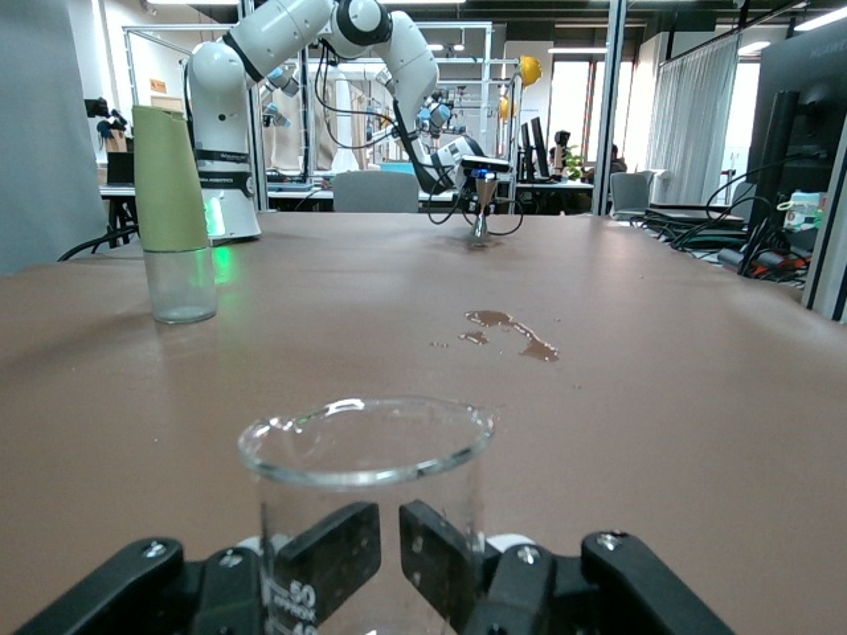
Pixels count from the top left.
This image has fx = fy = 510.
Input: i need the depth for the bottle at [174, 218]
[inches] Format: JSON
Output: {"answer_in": 21.9}
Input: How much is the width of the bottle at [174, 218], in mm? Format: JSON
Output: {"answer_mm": 70}
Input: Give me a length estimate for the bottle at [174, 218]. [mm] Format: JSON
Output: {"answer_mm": 233}
